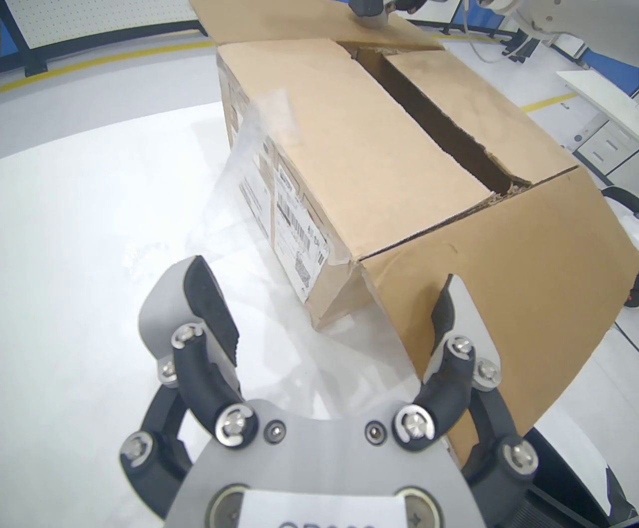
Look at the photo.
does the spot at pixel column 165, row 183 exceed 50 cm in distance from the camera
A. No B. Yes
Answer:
A.
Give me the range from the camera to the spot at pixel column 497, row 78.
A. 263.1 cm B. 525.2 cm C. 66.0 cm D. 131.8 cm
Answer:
A.
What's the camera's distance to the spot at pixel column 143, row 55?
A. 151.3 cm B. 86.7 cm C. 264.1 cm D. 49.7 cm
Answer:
A.
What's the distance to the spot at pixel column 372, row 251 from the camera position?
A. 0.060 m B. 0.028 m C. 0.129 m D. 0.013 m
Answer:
C.
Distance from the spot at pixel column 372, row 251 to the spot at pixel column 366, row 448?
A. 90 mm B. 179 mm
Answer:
A.
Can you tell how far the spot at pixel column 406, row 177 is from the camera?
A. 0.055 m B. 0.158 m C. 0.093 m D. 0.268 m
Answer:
B.
